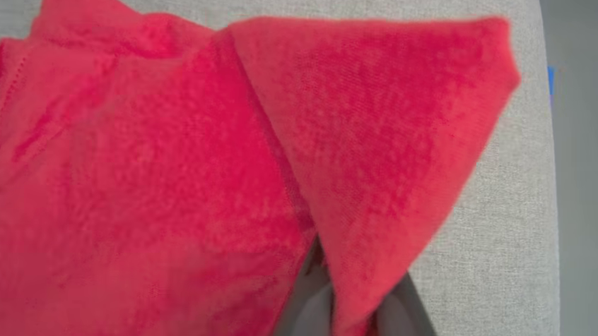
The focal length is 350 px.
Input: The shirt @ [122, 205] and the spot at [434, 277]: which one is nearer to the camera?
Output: The shirt @ [122, 205].
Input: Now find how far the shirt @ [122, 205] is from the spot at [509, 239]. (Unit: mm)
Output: About 226 mm.
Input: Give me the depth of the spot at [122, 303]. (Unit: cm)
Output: About 15.2 cm.
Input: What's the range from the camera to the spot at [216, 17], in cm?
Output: About 20.5 cm.
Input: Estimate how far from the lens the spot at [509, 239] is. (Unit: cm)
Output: About 21.5 cm.
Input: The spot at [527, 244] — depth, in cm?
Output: About 21.7 cm.
